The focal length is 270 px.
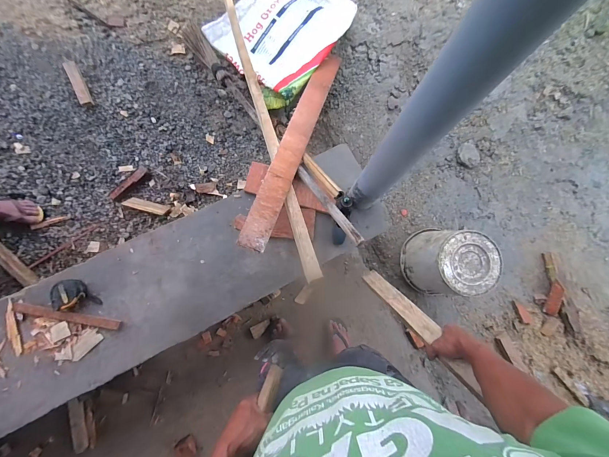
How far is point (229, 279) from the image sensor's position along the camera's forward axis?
0.829 m

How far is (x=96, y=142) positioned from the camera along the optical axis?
1241 mm

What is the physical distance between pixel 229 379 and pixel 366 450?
1141mm

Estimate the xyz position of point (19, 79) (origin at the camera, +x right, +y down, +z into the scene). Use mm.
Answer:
(-1254, -656, 1196)

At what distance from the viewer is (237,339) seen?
1234 millimetres

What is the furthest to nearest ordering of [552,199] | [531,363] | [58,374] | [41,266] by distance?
[552,199], [531,363], [41,266], [58,374]

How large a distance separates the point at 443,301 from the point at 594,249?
3.011ft

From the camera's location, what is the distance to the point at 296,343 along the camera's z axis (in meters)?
1.250

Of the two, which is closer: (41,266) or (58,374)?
(58,374)

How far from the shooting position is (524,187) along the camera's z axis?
1.478m

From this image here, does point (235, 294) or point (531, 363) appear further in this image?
point (531, 363)

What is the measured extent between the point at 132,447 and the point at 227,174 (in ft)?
4.039

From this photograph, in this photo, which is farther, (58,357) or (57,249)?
(57,249)

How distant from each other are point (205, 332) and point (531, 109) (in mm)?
2039

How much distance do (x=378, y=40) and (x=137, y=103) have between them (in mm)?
1242

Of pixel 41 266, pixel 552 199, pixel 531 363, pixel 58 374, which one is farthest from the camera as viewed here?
pixel 552 199

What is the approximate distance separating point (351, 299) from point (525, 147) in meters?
1.272

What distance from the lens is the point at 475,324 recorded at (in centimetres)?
133.8

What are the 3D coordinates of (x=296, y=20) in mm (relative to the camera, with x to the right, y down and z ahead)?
(-38, -1015, 1329)

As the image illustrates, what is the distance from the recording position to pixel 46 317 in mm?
780

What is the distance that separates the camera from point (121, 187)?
3.947ft

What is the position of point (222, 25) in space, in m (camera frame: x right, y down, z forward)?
(-0.402, -0.992, 1.332)

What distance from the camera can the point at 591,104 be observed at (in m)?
1.534
